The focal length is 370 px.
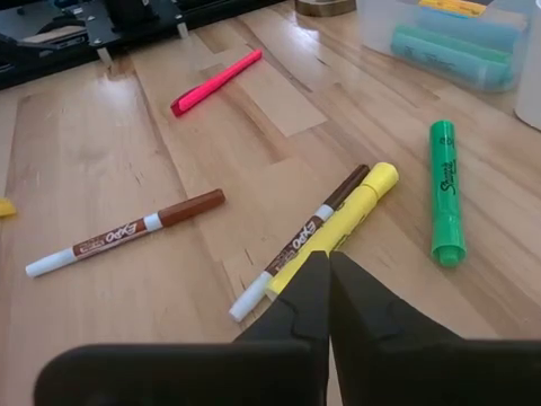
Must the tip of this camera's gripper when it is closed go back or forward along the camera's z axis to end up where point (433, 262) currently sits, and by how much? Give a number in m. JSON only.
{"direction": "forward", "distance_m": 0.094}

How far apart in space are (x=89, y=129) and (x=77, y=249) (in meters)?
0.168

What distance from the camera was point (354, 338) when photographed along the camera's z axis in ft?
0.238

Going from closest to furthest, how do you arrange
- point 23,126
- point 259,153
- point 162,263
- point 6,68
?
point 162,263, point 259,153, point 23,126, point 6,68

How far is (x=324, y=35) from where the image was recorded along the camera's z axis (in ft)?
1.419

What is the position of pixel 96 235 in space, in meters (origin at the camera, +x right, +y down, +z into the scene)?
(-0.122, 0.023, 0.266)

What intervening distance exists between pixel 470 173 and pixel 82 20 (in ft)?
1.950

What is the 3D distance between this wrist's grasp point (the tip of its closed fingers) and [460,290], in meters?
0.119

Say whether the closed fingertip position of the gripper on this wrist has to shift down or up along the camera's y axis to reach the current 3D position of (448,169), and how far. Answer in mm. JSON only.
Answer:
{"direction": "up", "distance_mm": 41}

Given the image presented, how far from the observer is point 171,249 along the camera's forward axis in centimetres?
24.4

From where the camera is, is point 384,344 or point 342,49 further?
point 342,49

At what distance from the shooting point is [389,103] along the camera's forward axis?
31.6cm

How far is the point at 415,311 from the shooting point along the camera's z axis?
0.223 feet

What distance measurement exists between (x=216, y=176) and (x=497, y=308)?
205mm

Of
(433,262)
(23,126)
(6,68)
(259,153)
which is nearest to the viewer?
(433,262)

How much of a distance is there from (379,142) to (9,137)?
0.365 meters

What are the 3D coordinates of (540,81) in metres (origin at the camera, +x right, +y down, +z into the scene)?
(0.186, -0.083, 0.239)

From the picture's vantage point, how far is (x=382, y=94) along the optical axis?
0.328 metres

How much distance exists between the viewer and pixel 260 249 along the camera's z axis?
230mm

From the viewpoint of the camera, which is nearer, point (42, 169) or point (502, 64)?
point (502, 64)

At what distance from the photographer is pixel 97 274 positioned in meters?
0.241

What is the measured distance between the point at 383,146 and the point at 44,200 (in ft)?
0.894

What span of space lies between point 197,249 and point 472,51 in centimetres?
27.2

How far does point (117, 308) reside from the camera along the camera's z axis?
0.220 meters

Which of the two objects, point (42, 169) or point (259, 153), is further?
point (42, 169)

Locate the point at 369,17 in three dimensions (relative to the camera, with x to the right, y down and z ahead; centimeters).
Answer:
(10.5, -19.7, 38.2)

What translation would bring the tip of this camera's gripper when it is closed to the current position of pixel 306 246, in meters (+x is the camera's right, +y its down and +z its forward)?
(0.003, 0.006, 0.103)
